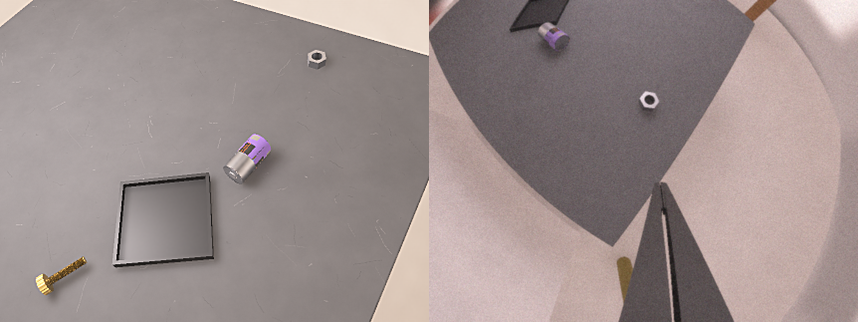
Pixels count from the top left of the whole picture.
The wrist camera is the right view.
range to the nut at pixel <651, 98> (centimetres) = 25
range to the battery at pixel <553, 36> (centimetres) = 19
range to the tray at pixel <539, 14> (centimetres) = 21
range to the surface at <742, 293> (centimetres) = 110
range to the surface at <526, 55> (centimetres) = 21
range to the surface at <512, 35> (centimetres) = 20
